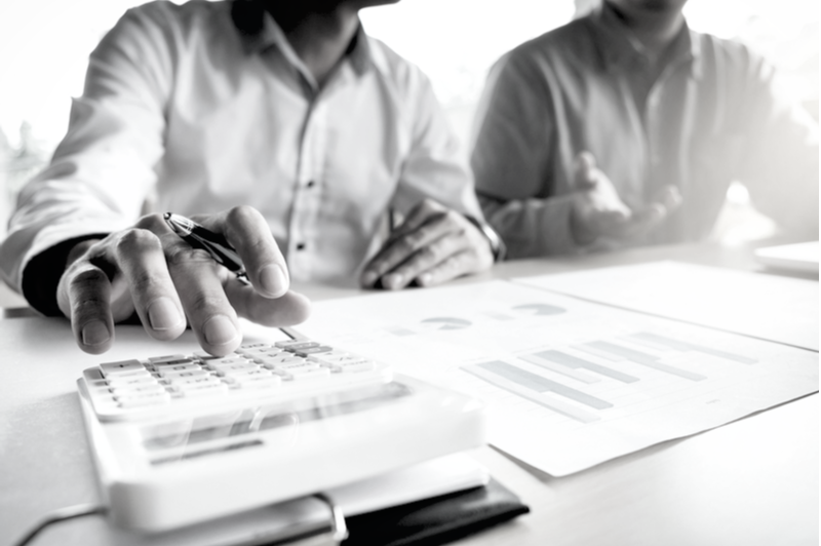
Could you estimate how far the calculator keypad is from the camera (centimetres)? 35.0 cm.
For my lab report, what is the width of the pen at (207, 243) (centimetres)? 1.2 cm.
Need to know how long the printed document at (567, 367) is before moving on. In centimetres, please. 28.4 cm.
Measure longest side of the calculator keypad. In centimetres, please. 12.9 cm.
